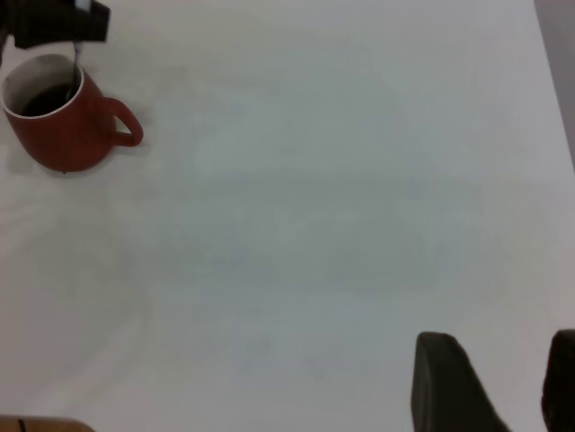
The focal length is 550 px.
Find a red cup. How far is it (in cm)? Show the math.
Location: (68, 139)
Edge pixels: (20, 139), (100, 91)
Size in pixels = sqrt((100 - 20)**2 + (139 - 91)**2) = 93 px
Real size ~ 8.7 cm
Depth = focal length * real size / size in pixels = 550 * 8.7 / 93 = 51.5 cm
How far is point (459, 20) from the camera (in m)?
0.662
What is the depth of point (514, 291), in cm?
49.5
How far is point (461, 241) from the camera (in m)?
0.519
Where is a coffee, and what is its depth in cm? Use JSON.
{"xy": [52, 98], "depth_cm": 54.4}
